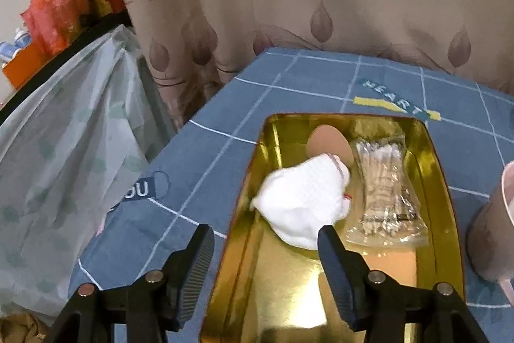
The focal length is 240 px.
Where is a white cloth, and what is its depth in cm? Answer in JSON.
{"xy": [303, 204], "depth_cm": 19.5}
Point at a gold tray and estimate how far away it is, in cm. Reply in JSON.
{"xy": [445, 208], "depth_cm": 15.5}
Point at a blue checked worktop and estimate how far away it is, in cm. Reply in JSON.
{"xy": [198, 168], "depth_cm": 29.0}
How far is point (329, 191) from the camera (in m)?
0.19
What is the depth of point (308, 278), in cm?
18.5
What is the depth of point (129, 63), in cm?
54.9
